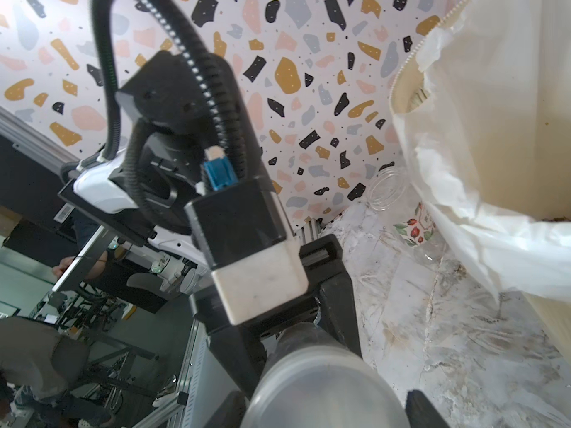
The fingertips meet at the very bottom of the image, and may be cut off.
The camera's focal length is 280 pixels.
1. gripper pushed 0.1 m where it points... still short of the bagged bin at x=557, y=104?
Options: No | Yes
Yes
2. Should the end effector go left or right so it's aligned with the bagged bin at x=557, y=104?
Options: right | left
right
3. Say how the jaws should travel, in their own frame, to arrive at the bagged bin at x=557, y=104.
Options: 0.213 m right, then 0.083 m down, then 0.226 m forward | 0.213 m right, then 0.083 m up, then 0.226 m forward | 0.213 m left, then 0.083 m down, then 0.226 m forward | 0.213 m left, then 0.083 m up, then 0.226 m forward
0.213 m right, then 0.083 m up, then 0.226 m forward
